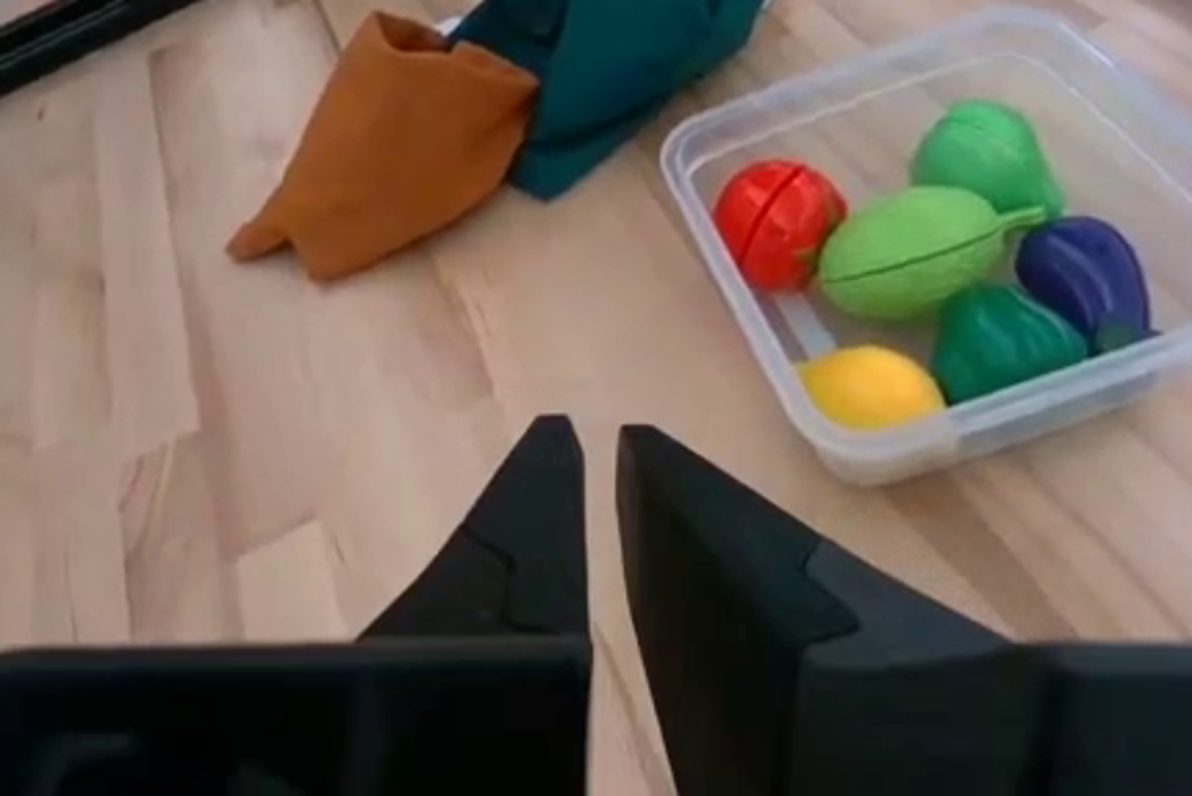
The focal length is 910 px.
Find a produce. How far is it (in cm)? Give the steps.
Position in the image: (921, 256)
Edge pixels: (834, 305), (985, 201)
Apparent size = √((985 - 834)² + (305 - 201)²) = 183 px
True size ≈ 6.8 cm
Distance from the camera = focal length · true size / apparent size = 910 · 6.8 / 183 = 33.8 cm
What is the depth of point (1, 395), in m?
0.504
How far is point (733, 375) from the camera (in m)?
0.382
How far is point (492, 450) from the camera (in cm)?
39.3
